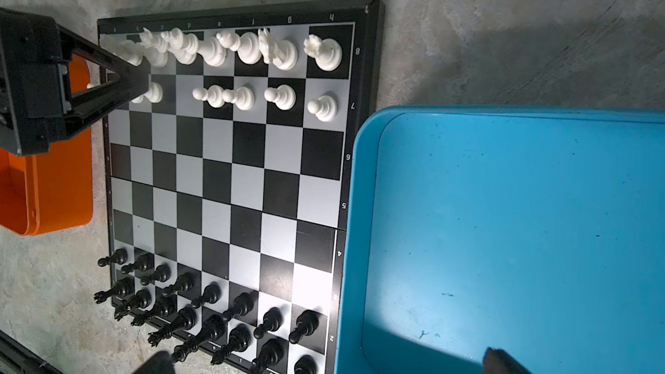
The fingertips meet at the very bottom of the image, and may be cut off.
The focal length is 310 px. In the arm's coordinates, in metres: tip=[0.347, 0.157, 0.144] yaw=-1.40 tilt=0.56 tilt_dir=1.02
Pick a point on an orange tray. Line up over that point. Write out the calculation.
Orange tray: pixel (32, 193)
Going straight down, the gripper lands at: (406, 246)
Error right in the picture ≈ -0.365 m
Error up in the picture ≈ 0.024 m
Picture right, in the arm's axes = (cos(yaw), sin(yaw)) = (cos(-1.40), sin(-1.40)) = (0.170, -0.985)
Picture up, in the arm's axes = (-sin(yaw), cos(yaw)) = (0.985, 0.170)
Move = error right * picture right + error up * picture up = -0.365 * (0.170, -0.985) + 0.024 * (0.985, 0.170) = (-0.038, 0.364) m
Target = tip + move = (0.347, 0.157) + (-0.038, 0.364) = (0.309, 0.521) m
Distance to move = sqrt((-0.038)^2 + 0.364^2) = 0.366 m
Lined up to begin with (within 0.02 m)? 0.366 >= 0.02, so no
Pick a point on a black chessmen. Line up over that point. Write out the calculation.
Black chessmen: pixel (306, 368)
Going straight down, the gripper lands at: (406, 246)
Error right in the picture ≈ -0.070 m
Error up in the picture ≈ -0.094 m
Picture right, in the arm's axes = (cos(yaw), sin(yaw)) = (cos(-1.40), sin(-1.40)) = (0.170, -0.985)
Picture up, in the arm's axes = (-sin(yaw), cos(yaw)) = (0.985, 0.170)
Move = error right * picture right + error up * picture up = -0.070 * (0.170, -0.985) + (-0.094) * (0.985, 0.170) = (-0.104, 0.053) m
Target = tip + move = (0.347, 0.157) + (-0.104, 0.053) = (0.243, 0.210) m
Distance to move = sqrt((-0.104)^2 + 0.053^2) = 0.117 m
Lined up to begin with (within 0.02 m)? 0.117 >= 0.02, so no
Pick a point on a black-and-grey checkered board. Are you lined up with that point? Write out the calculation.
Black-and-grey checkered board: pixel (229, 183)
Going straight down, the gripper lands at: (406, 246)
Error right in the picture ≈ -0.142 m
Error up in the picture ≈ 0.038 m
Picture right, in the arm's axes = (cos(yaw), sin(yaw)) = (cos(-1.40), sin(-1.40)) = (0.170, -0.985)
Picture up, in the arm's axes = (-sin(yaw), cos(yaw)) = (0.985, 0.170)
Move = error right * picture right + error up * picture up = -0.142 * (0.170, -0.985) + 0.038 * (0.985, 0.170) = (0.013, 0.146) m
Target = tip + move = (0.347, 0.157) + (0.013, 0.146) = (0.360, 0.303) m
Distance to move = sqrt(0.013^2 + 0.146^2) = 0.147 m
Lined up (within 0.02 m)? 0.147 >= 0.02, so no
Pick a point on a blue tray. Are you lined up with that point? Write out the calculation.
Blue tray: pixel (550, 235)
Going straight down, the gripper lands at: (406, 246)
Error right in the picture ≈ 0.082 m
Error up in the picture ≈ 0.015 m
Picture right, in the arm's axes = (cos(yaw), sin(yaw)) = (cos(-1.40), sin(-1.40)) = (0.170, -0.985)
Picture up, in the arm's axes = (-sin(yaw), cos(yaw)) = (0.985, 0.170)
Move = error right * picture right + error up * picture up = 0.082 * (0.170, -0.985) + 0.015 * (0.985, 0.170) = (0.029, -0.078) m
Target = tip + move = (0.347, 0.157) + (0.029, -0.078) = (0.376, 0.079) m
Distance to move = sqrt(0.029^2 + (-0.078)^2) = 0.083 m
Lined up (within 0.02 m)? 0.083 >= 0.02, so no
